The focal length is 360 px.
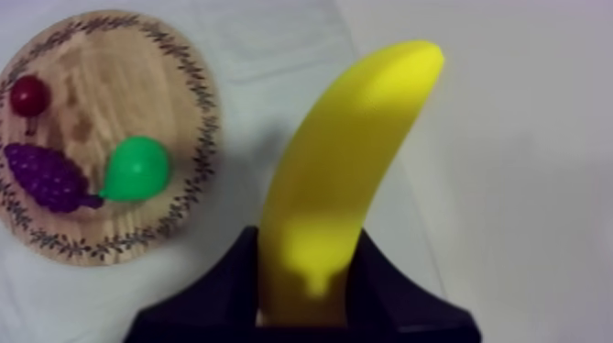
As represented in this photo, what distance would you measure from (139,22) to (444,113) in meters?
0.39

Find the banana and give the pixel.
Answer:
(343,173)

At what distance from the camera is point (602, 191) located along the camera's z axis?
0.28 metres

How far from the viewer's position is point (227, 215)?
1.298 feet

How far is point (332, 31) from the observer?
0.48 meters

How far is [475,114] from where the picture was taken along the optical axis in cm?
38.0

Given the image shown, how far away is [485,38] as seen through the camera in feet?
1.11

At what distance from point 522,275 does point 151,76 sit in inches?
20.36

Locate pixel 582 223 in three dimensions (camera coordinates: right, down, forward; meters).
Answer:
(0.301, 0.057, 0.301)

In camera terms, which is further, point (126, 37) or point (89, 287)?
point (126, 37)

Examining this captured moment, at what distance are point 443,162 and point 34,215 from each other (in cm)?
49.7

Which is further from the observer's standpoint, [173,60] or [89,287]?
[173,60]

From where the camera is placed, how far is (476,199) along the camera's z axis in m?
0.41

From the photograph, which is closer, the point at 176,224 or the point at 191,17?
the point at 176,224

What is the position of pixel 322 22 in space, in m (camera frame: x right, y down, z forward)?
(0.021, -0.212, 0.476)

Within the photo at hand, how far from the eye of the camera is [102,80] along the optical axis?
35.9 cm

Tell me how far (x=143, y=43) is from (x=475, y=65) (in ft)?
1.28

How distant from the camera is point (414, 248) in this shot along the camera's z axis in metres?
0.48
